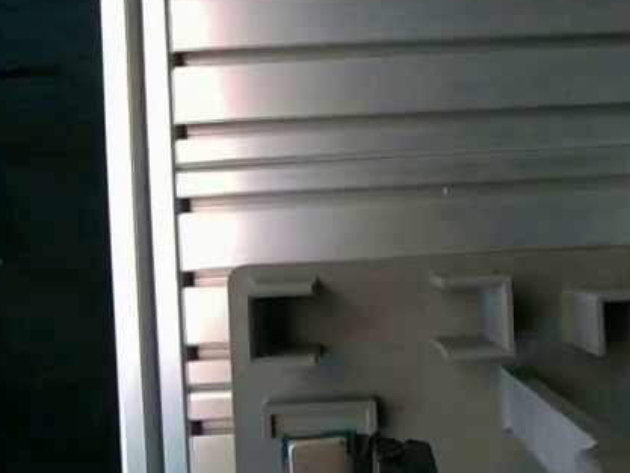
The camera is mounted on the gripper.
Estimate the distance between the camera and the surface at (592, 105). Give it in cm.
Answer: 31.5 cm
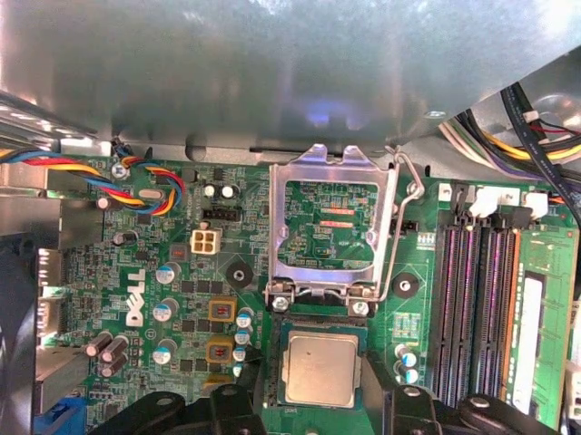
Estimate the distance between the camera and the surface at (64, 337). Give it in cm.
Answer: 16.1 cm
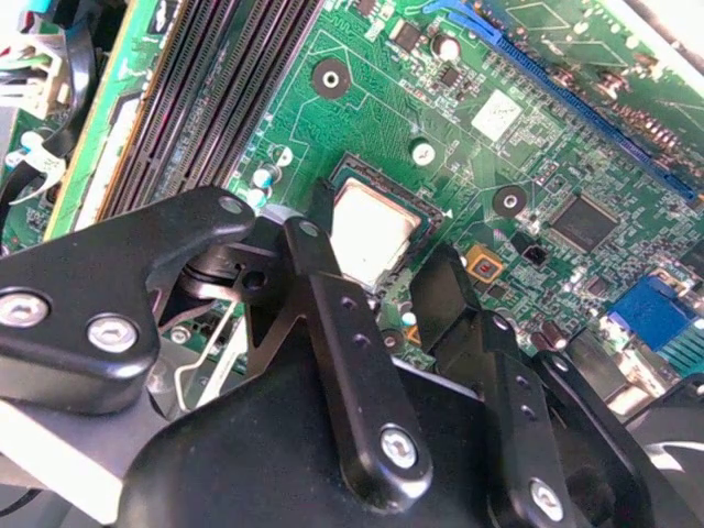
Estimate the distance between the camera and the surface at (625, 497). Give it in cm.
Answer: 9.0 cm
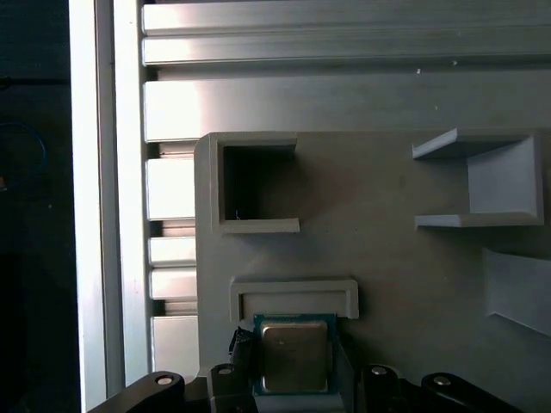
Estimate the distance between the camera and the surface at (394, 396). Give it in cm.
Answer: 9.6 cm
